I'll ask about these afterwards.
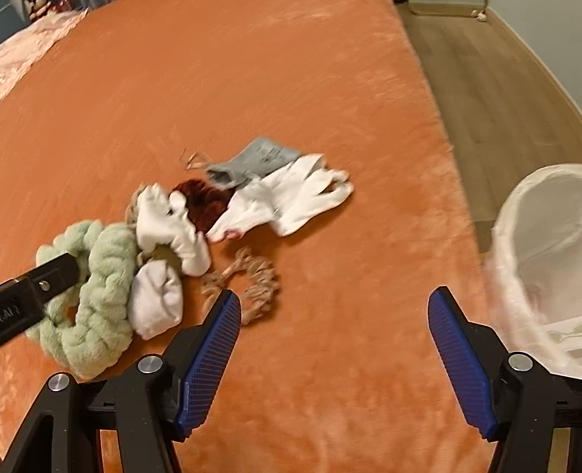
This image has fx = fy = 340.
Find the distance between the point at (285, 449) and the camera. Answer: Approx. 23.1 cm
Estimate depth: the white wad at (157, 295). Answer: Approx. 27.7 cm
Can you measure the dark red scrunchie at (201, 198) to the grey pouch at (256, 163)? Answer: Approx. 8.0 cm
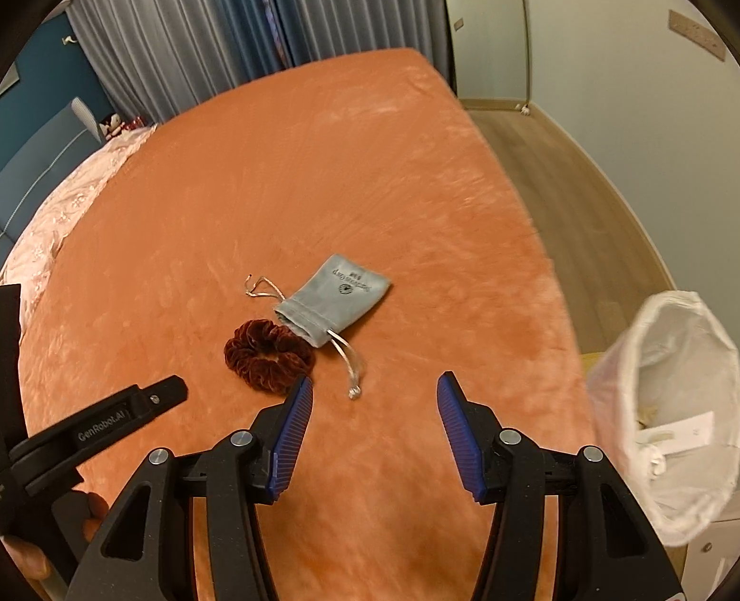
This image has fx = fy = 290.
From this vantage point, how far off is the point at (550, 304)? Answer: Approx. 24.5 cm
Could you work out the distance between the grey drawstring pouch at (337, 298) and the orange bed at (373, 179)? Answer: Approx. 19.2 cm
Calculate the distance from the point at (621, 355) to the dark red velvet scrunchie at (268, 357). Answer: Approx. 30.9 cm
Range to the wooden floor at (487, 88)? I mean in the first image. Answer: Approx. 111.5 cm
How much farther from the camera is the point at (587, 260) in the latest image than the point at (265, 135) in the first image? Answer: 38.0 cm
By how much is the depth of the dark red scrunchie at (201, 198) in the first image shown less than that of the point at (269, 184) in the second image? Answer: 6.6 cm
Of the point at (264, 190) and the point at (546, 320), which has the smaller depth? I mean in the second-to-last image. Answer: The point at (264, 190)
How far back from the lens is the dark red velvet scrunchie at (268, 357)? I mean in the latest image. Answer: Approx. 25.0 cm
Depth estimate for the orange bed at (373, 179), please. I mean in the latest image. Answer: Approx. 37.7 cm
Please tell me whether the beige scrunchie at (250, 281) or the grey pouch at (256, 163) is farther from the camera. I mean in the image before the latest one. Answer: The grey pouch
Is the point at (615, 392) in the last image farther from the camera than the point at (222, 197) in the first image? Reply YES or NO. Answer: NO
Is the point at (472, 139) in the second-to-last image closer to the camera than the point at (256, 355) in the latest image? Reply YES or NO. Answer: NO
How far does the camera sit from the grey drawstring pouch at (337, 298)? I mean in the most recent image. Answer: Approx. 27.9 cm
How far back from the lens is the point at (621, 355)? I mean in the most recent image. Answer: Approx. 17.6 cm
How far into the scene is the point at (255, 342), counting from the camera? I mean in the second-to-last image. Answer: Approx. 28.5 cm
